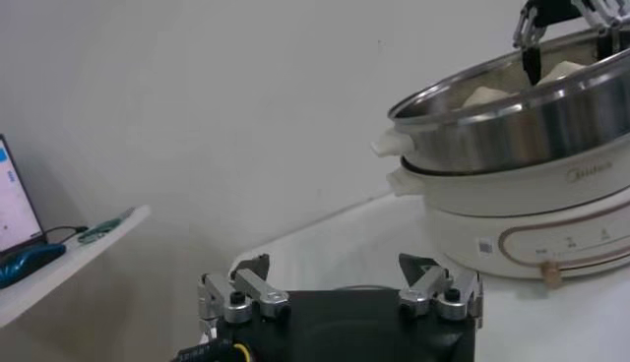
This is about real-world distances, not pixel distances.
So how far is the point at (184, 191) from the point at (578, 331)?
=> Just about 732 mm.
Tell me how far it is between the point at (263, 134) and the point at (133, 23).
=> I'd say 343 mm.
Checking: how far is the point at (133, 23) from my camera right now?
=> Around 655 mm.
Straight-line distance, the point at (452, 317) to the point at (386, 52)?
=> Close to 637 mm.
